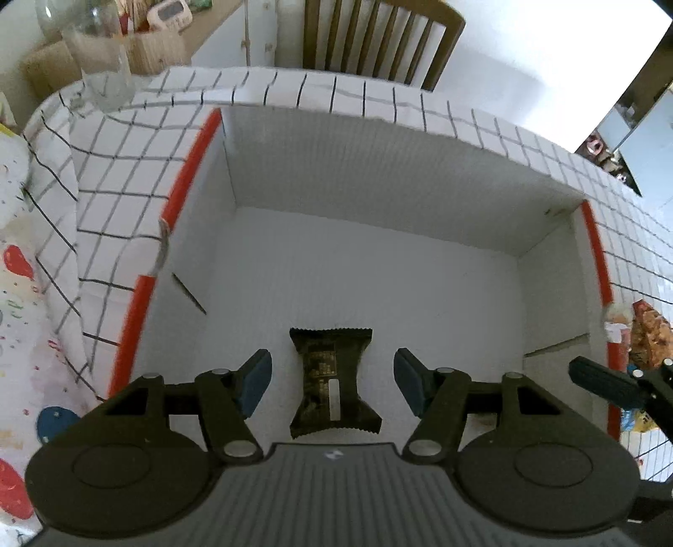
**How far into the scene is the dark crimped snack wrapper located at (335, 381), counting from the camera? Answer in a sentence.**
The dark crimped snack wrapper located at (335, 381) lies at roughly 17.8 cm from the camera.

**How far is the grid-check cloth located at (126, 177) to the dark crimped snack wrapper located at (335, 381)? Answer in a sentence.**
From the grid-check cloth located at (126, 177) to the dark crimped snack wrapper located at (335, 381) it is 26.8 cm.

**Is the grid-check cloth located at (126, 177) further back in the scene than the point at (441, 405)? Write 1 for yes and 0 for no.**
1

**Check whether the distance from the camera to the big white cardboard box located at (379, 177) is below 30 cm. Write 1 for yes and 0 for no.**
1

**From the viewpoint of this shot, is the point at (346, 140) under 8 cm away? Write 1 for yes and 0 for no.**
0

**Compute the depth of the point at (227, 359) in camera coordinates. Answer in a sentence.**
From the viewpoint of this photo, the point at (227, 359) is 20.4 cm away.

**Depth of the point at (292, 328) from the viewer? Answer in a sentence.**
From the viewpoint of this photo, the point at (292, 328) is 20.6 cm away.

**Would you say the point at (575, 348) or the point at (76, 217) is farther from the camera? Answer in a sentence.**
Of the point at (575, 348) and the point at (76, 217), the camera is farther from the point at (76, 217).

